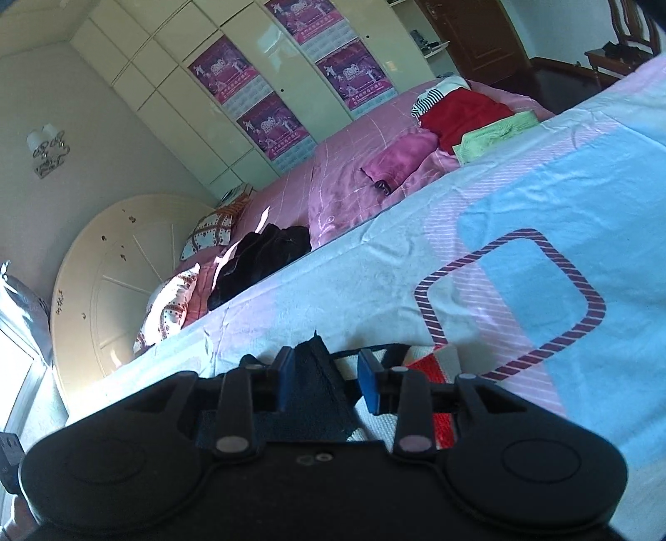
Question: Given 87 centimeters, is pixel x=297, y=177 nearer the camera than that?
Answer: nope

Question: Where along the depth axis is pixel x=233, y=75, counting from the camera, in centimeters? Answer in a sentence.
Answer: From the lens, pixel x=233, y=75 is about 184.3 centimeters away.

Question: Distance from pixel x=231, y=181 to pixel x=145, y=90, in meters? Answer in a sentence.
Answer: Pixel x=145, y=90 and pixel x=231, y=181 are 1.129 meters apart.

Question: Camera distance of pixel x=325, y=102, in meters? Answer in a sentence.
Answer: The camera is separated from pixel x=325, y=102 by 2.020 meters.

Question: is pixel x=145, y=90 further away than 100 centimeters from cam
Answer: yep

